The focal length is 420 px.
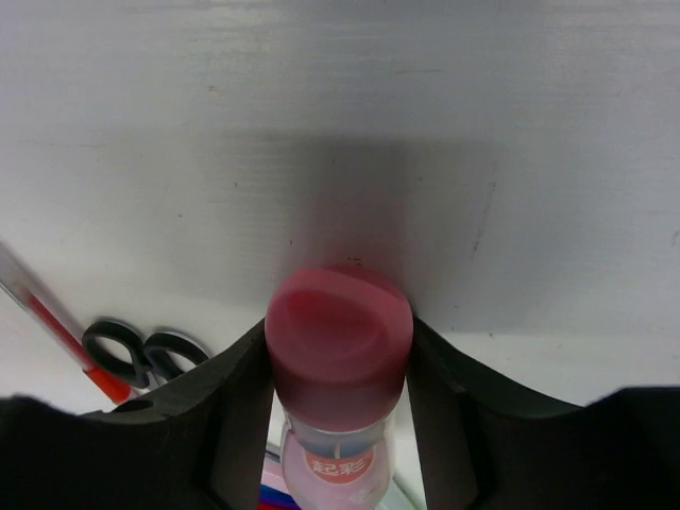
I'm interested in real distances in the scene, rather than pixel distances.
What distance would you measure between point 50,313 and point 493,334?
7.23 inches

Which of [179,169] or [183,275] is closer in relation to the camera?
[179,169]

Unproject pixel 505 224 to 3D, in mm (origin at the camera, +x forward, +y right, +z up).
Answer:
(110, 42, 9)

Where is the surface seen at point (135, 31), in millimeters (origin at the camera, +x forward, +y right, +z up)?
(88, -45, 48)

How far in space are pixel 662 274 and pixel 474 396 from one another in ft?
0.259

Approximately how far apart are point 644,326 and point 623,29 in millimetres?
95

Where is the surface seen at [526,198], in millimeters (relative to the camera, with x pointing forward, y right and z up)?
(103, 45, 15)

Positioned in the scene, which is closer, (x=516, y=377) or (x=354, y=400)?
(x=354, y=400)

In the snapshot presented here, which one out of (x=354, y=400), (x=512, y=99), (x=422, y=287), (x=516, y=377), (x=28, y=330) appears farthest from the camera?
(x=28, y=330)

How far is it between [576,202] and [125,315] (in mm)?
170

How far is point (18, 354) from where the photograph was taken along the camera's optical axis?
225 millimetres

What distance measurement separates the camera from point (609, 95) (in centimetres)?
8.2

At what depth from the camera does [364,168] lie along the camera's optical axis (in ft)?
0.342

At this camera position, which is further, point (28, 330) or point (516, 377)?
point (28, 330)

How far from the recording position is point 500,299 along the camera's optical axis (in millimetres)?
131

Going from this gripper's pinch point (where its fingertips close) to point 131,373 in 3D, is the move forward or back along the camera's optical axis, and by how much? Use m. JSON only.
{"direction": "forward", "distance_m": 0.053}

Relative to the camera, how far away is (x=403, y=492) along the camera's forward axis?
0.963ft

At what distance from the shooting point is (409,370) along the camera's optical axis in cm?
12.5

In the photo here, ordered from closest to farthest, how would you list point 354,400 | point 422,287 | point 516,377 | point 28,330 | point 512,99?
1. point 512,99
2. point 354,400
3. point 422,287
4. point 516,377
5. point 28,330

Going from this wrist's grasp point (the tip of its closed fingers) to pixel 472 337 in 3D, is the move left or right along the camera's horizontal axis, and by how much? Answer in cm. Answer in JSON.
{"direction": "right", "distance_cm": 4.7}

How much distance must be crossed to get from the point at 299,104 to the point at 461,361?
0.228ft

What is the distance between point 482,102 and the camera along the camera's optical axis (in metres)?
0.088

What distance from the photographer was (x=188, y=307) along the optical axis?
0.163 m

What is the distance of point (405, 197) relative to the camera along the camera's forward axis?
10.9 cm

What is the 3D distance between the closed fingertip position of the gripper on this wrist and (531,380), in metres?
0.080

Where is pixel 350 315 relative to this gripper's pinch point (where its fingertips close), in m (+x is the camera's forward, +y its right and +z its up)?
(-0.033, 0.003, 0.008)

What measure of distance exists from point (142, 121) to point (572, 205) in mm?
109
